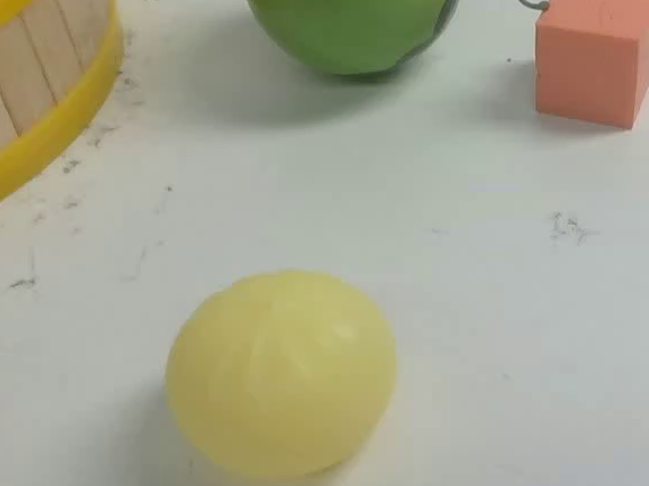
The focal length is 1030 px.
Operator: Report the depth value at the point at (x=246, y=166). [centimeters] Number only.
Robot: 35
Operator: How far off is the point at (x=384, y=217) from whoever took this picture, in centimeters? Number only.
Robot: 32
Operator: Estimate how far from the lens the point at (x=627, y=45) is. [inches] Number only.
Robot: 12
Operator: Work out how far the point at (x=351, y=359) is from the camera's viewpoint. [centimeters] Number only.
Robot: 24
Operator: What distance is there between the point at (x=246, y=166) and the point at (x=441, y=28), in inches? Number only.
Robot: 3
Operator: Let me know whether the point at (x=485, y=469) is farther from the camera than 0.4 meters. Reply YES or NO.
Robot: NO.
